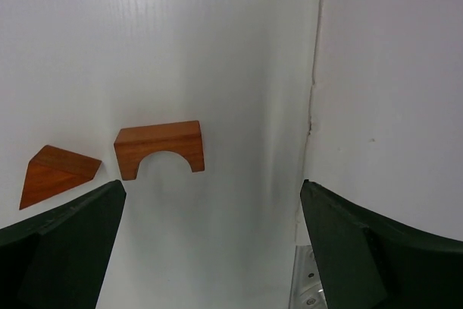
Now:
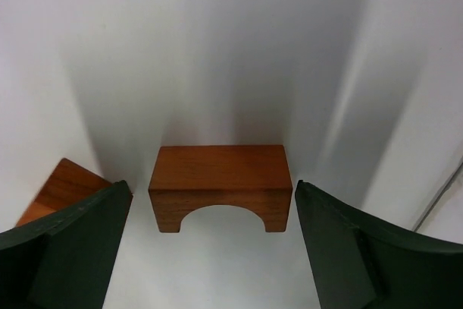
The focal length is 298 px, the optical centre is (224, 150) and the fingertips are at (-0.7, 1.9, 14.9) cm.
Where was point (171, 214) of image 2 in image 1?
[129, 162]
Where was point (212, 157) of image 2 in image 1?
[154, 129]
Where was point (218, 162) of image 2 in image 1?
[158, 130]
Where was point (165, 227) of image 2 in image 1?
[126, 175]
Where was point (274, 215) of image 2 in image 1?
[194, 156]
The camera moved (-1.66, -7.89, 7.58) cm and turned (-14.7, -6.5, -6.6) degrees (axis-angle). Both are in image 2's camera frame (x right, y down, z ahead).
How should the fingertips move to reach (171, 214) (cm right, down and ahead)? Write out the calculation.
In image 1: (129, 162)
Lens distortion: small
With the camera's turn undone = (129, 162) rotated by (14.7, 6.5, 6.6) degrees = (167, 76)
Shift in y = 76 - 214 = -138 px
Pixels from centre = 76 - 150 = -74 px
Depth = (focal length · move down - pixels from centre · move ahead) / shift = (298 · (-7.89) - (-74) · 7.58) / (-138) = (-2351.22 - (-560.92)) / (-138) = -1790.3 / (-138) = 13.0 cm
Right of the camera = (x - centre x) · depth / focal length = (171 - 224) · 13.0 / 298 = -2.3 cm
Down from the camera = (y - centre y) · depth / focal length = (214 - 150) · 13.0 / 298 = 2.8 cm
Offset = (right, down, depth) - fingertips = (-2.3, 2.8, 13.0) - (-0.7, 1.9, 14.9) = (-1.6, 0.9, -1.9) cm
Between the fingers? yes
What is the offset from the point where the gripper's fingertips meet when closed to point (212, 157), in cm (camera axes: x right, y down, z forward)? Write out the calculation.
In image 1: (154, 129)
Lens distortion: small
With the camera's turn undone = (154, 129) rotated by (14.7, 6.5, 6.6) degrees = (194, 44)
Shift in y = 44 - 157 = -113 px
Pixels from centre = 44 - 150 = -106 px
Depth = (focal length · move down - pixels from centre · move ahead) / shift = (298 · (-7.89) - (-106) · 7.58) / (-113) = (-2351.22 - (-803.48)) / (-113) = -1547.74 / (-113) = 13.7 cm
Right of the camera = (x - centre x) · depth / focal length = (212 - 224) · 13.7 / 298 = -0.6 cm
Down from the camera = (y - centre y) · depth / focal length = (157 - 150) · 13.7 / 298 = 0.3 cm
Offset = (right, down, depth) - fingertips = (-0.6, 0.3, 13.7) - (-0.7, 1.9, 14.9) = (0.1, -1.6, -1.2) cm
Between the fingers? no
